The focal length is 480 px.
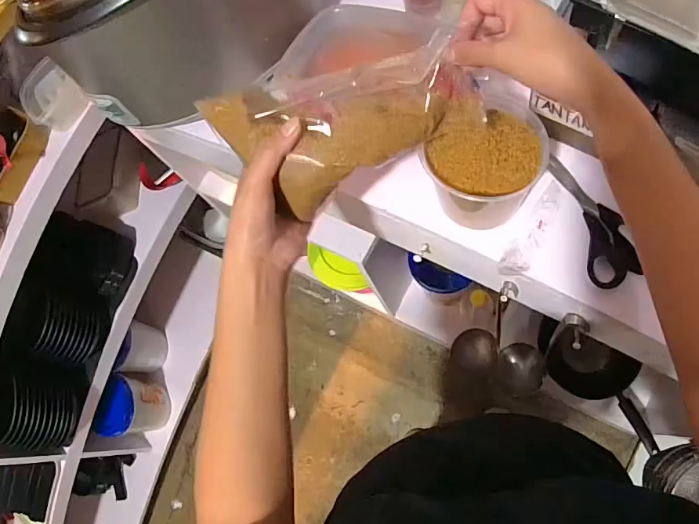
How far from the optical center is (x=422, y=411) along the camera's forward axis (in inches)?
49.91

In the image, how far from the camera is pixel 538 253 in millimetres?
458

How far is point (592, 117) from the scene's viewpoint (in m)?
0.269

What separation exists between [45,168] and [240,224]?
591 millimetres

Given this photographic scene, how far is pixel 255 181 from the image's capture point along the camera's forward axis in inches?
13.67

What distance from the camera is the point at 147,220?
1049mm

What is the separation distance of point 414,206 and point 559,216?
15.2 centimetres

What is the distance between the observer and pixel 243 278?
0.363 meters

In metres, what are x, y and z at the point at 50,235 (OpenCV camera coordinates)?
(-0.561, -0.069, 0.772)

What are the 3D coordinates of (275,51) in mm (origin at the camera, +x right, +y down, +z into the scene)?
(-102, -263, 560)

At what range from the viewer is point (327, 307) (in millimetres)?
1396

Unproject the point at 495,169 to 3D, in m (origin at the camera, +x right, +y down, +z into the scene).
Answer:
(0.122, -0.081, 0.395)

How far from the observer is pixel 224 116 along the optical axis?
1.150 ft

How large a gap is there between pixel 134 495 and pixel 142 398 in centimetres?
33.5

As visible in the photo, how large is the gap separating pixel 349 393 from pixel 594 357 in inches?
27.06

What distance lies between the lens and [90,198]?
0.985 metres
